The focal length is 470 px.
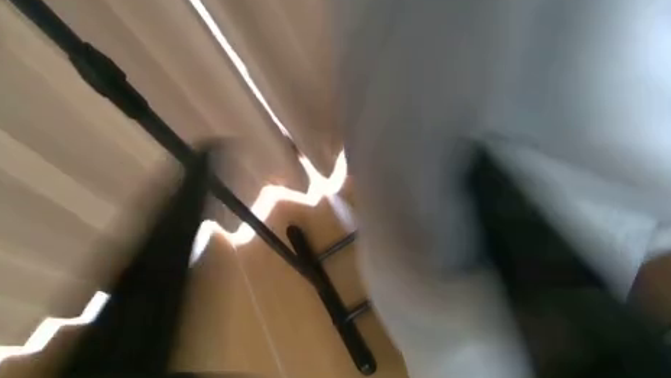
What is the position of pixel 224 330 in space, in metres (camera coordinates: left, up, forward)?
(0.279, -0.353, 1.170)

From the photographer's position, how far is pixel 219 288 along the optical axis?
1.219 meters

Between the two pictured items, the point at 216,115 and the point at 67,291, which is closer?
the point at 216,115

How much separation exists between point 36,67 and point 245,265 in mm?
699

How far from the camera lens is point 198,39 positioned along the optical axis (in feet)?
2.562

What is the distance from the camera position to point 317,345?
1.089 metres

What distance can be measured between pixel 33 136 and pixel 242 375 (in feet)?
2.278

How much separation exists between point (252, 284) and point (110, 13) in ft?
2.399

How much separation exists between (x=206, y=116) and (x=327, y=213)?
0.436 metres

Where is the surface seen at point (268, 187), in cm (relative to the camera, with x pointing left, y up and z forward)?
(18.1, 0.5, 123.0)

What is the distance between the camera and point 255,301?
117.9cm

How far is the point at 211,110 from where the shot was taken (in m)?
0.941

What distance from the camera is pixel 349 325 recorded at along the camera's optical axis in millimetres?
1083

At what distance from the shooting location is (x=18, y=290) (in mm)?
1101

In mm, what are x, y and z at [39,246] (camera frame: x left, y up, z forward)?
(668, -131, 1014)

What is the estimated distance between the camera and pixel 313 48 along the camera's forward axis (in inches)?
37.02

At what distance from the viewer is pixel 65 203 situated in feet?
3.169

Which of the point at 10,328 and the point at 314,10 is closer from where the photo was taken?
the point at 314,10

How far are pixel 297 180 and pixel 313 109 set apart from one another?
214mm

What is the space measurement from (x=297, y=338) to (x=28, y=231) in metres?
0.641
